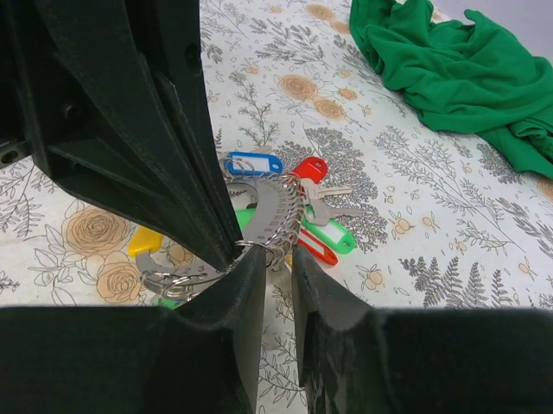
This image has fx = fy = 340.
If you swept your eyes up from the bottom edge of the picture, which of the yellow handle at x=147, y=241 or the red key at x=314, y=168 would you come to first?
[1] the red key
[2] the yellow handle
2
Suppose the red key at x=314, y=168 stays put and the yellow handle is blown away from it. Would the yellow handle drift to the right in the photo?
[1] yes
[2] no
2
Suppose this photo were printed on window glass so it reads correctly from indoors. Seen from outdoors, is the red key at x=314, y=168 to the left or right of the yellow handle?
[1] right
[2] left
2
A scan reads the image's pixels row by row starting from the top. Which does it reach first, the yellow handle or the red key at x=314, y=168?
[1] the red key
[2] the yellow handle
1
